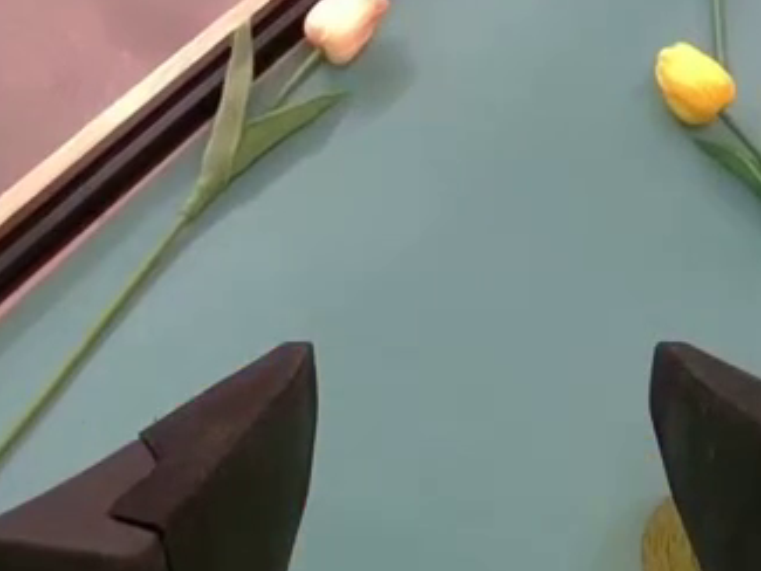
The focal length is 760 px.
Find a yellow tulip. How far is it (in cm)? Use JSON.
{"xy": [696, 87], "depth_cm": 40.2}
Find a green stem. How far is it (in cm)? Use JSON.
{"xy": [151, 265], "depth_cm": 36.7}
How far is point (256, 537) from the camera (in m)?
0.078
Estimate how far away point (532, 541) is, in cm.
33.0
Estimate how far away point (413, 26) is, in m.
0.438
